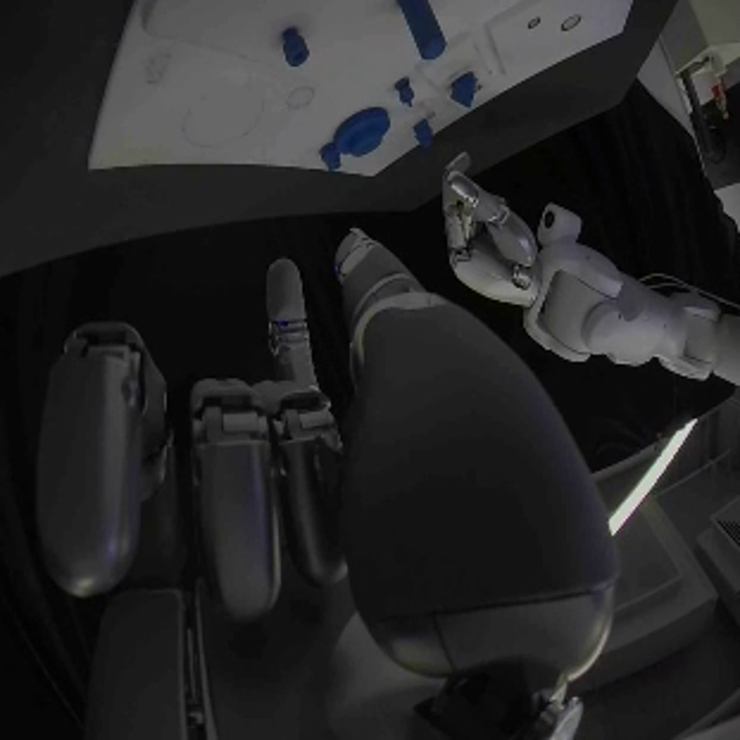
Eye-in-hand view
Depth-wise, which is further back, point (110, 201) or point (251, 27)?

point (110, 201)

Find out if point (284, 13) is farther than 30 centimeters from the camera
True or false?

false

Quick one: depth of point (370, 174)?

roughly 45.0 centimeters

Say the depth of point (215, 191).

roughly 28.8 centimeters

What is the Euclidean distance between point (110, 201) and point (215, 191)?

roughly 11.2 centimeters

